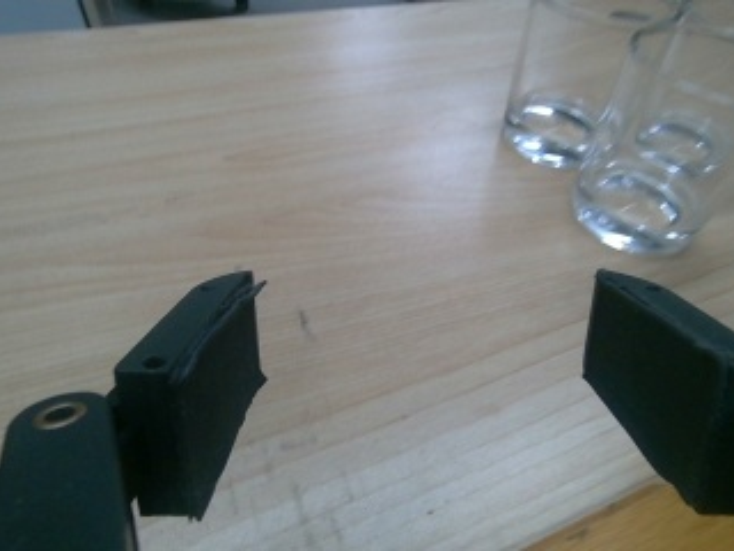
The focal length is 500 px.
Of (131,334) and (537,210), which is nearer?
(131,334)

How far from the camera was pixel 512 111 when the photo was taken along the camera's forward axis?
0.948ft

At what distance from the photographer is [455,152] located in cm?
29.3

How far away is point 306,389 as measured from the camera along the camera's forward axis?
184 millimetres

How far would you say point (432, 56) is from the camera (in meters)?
0.374

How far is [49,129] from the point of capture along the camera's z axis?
279mm

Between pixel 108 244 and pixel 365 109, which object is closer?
pixel 108 244

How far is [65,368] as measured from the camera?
0.183 meters

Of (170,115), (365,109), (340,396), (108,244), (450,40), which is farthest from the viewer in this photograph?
(450,40)

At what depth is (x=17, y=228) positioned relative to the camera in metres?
0.228

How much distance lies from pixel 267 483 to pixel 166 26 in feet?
1.152

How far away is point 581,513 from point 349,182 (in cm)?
18.4

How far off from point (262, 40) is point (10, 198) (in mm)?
212

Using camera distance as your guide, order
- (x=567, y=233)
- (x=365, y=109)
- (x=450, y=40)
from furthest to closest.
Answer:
1. (x=450, y=40)
2. (x=365, y=109)
3. (x=567, y=233)

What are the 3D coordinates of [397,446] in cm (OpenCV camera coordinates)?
(1.1, 5.9, 17.2)

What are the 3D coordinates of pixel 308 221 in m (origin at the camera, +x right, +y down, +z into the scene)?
(-0.028, -0.026, 0.244)

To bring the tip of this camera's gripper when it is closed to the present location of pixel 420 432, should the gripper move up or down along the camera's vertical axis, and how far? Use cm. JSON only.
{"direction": "down", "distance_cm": 4.8}

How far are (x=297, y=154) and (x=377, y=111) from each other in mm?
69

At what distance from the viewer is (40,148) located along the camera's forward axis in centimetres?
26.7

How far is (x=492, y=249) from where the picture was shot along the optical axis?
241 mm

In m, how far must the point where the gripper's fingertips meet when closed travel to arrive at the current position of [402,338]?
0.091

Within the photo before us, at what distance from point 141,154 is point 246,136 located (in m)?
0.058

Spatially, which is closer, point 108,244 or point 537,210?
point 108,244

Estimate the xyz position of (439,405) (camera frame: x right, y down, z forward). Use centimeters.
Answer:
(2.7, 4.8, 18.4)

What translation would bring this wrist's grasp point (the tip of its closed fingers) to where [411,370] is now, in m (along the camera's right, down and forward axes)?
(0.007, 0.029, 0.080)

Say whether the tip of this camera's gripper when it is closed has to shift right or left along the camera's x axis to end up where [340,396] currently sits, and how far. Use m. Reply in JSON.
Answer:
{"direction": "left", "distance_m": 0.021}

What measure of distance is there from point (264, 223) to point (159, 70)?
0.168 m
